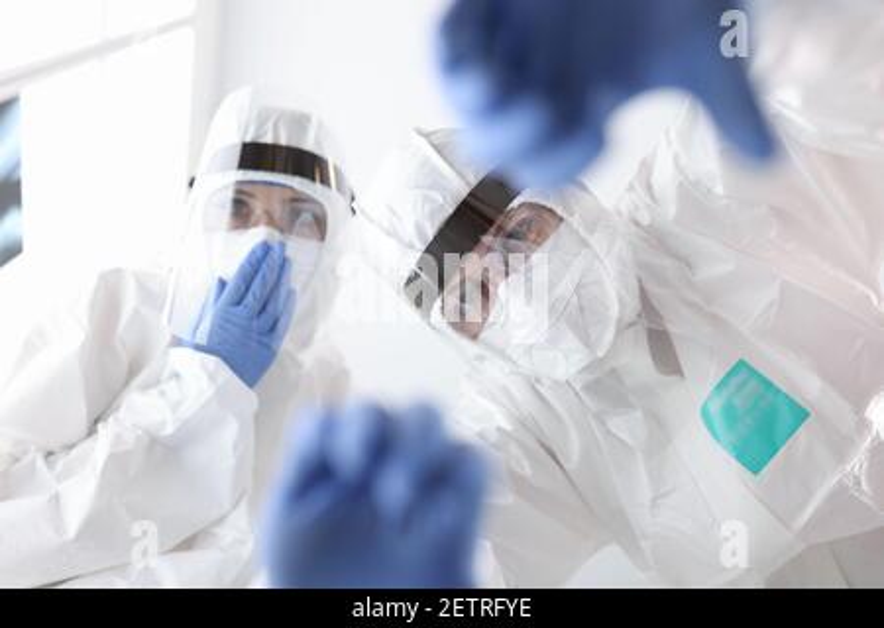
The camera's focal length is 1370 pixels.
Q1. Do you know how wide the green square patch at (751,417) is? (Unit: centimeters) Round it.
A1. 9 cm.

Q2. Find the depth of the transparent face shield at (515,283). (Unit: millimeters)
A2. 1588 mm.

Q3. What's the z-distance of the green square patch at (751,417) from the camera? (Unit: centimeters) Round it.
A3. 158 cm.

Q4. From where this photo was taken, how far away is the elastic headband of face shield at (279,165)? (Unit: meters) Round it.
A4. 1.61 m.

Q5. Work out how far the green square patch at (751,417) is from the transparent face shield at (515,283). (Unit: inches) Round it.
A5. 12 in.

